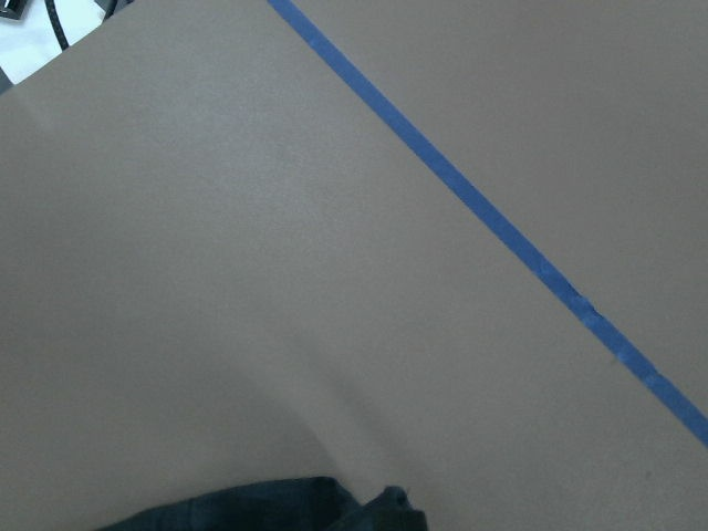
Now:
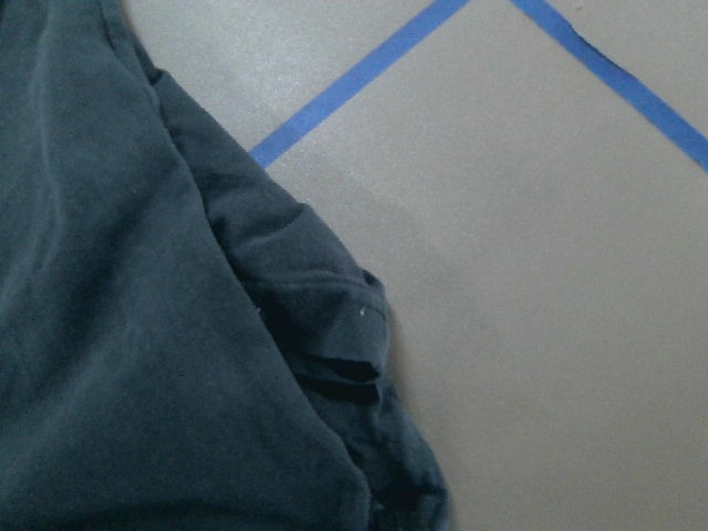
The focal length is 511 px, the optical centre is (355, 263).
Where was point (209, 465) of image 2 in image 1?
out of view
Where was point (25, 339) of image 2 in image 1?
out of view
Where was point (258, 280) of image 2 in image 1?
out of view
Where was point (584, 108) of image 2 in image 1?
out of view
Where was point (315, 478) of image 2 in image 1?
out of view
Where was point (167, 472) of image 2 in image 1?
out of view
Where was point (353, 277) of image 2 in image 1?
out of view
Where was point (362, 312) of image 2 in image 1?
out of view
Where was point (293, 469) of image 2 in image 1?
out of view
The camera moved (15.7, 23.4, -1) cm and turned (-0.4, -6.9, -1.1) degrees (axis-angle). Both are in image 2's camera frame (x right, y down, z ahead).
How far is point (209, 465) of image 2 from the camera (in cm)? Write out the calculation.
Match in image 1: out of view, so can't triangulate
Estimated depth ≈ 16.1 cm
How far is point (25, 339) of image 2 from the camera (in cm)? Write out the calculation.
Match in image 1: out of view, so can't triangulate
Estimated depth ≈ 17.1 cm
